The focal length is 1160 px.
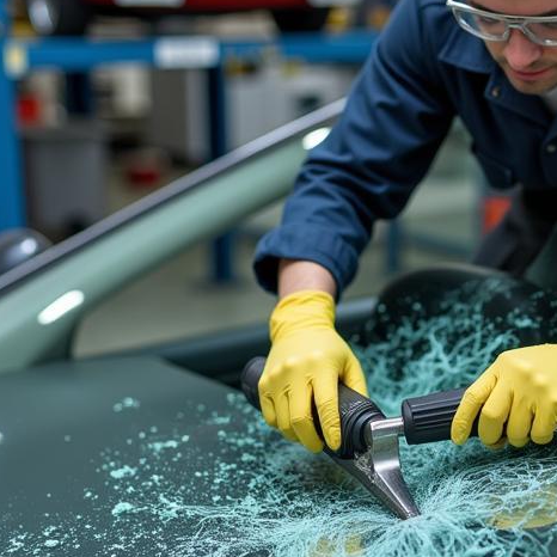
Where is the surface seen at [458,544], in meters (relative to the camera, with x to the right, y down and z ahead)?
(0.16, 0.24, 1.01)

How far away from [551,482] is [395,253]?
14.8 feet

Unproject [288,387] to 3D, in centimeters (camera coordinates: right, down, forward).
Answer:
(1, 12, 127)

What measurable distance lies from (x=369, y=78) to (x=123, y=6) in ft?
11.8

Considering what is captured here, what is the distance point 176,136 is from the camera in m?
10.4

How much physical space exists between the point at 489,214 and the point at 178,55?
2.29 metres

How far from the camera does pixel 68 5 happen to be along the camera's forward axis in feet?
16.8

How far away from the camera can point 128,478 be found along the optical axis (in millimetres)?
1297

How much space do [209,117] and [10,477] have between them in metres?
5.11

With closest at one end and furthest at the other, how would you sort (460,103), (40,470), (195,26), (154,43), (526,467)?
(526,467)
(40,470)
(460,103)
(154,43)
(195,26)

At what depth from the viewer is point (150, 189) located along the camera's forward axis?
9.39 meters

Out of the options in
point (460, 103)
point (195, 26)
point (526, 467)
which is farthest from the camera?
point (195, 26)

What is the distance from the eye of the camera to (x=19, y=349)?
5.70 ft

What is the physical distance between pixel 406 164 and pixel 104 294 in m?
0.51

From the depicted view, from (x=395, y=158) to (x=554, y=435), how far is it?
567 millimetres

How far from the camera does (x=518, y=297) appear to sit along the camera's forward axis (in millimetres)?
1461

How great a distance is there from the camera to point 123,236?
6.02 feet

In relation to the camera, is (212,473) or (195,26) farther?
(195,26)

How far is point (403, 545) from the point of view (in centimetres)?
103

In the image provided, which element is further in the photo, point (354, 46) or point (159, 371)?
point (354, 46)

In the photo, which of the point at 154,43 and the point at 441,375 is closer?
the point at 441,375

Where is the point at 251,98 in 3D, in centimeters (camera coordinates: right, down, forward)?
(-19, -135, 877)

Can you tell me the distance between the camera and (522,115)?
1498mm
